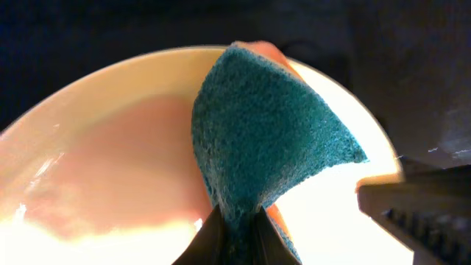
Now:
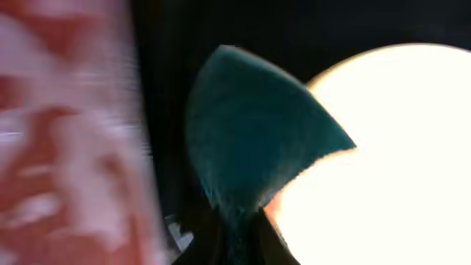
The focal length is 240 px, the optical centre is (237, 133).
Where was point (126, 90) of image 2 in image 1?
out of view
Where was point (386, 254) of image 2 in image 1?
out of view
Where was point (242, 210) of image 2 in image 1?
on the gripper
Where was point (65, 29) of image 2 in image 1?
out of view
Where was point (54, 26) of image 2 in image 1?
out of view
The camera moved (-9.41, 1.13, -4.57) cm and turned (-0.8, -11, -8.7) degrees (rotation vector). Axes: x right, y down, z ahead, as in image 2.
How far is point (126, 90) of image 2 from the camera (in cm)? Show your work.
In image 1: out of view, so can't triangulate
Estimated depth ≈ 13.6 cm
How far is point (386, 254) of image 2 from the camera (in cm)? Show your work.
In image 1: out of view, so can't triangulate
Estimated depth ≈ 16.5 cm
